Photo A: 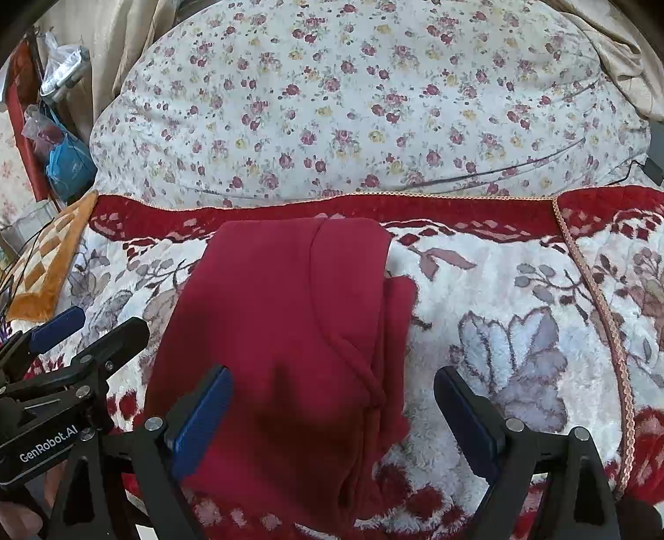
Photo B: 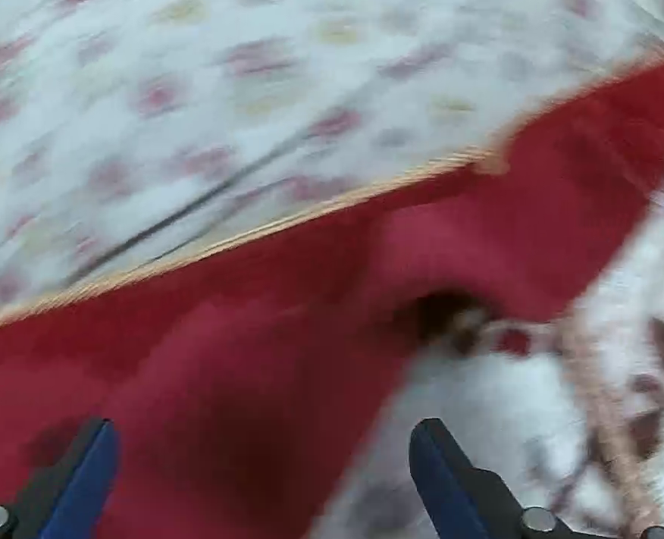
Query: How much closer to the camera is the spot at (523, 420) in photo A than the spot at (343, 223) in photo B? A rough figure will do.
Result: 156 millimeters
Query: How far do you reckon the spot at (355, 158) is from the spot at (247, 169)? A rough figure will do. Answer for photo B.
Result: 72 millimeters
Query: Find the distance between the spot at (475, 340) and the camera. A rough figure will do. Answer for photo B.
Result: 232 millimeters
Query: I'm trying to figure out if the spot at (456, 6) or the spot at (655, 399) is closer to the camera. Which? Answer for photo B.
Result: The spot at (655, 399)
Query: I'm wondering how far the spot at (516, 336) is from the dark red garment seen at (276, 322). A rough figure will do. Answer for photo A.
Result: 209 millimeters
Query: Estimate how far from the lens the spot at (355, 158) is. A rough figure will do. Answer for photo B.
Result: 306 millimeters
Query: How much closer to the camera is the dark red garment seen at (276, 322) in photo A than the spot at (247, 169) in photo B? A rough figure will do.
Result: 119 millimeters
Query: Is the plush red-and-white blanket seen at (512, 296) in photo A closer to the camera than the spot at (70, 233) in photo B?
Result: Yes
